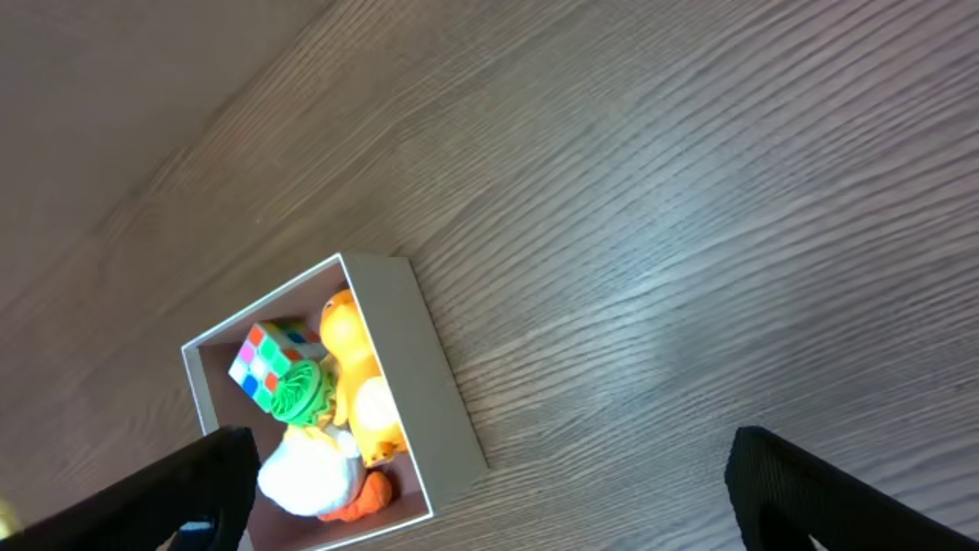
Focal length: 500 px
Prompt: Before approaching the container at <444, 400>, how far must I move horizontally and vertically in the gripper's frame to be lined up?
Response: 34 millimetres to the left, 183 millimetres down

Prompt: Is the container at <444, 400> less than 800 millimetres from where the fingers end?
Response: Yes

